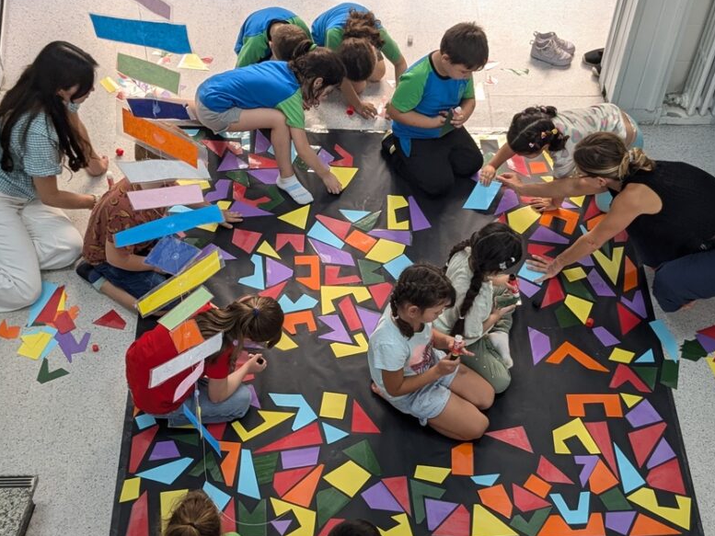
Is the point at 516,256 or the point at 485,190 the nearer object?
the point at 516,256

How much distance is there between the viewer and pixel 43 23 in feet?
14.4

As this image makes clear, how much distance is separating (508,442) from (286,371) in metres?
0.82

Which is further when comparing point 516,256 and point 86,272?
point 86,272

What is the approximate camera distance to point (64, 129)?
2968 mm

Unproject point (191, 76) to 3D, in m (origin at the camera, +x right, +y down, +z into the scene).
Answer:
(-0.81, -0.94, 4.15)

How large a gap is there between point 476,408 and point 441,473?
25 cm

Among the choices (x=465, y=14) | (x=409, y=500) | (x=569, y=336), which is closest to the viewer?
(x=409, y=500)

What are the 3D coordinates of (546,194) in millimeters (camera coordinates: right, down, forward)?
(764, -298, 3380)

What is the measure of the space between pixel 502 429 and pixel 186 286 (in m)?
1.21

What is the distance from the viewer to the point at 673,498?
8.92 ft

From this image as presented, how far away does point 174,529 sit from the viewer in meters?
1.91

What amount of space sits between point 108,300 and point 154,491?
872mm

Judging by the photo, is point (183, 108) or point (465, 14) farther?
point (465, 14)

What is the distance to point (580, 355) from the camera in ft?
10.2

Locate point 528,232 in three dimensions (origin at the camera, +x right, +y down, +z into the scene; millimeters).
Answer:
(730, -153, 3563)

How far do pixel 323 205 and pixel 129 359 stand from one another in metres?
1.28

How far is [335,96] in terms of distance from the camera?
4.12 metres

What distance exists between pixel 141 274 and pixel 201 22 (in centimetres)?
183

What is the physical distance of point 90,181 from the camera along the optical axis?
3.64 meters

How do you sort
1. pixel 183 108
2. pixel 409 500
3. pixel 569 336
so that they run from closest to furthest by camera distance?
1. pixel 409 500
2. pixel 569 336
3. pixel 183 108

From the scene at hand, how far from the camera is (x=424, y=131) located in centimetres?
371

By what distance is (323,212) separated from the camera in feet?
11.8
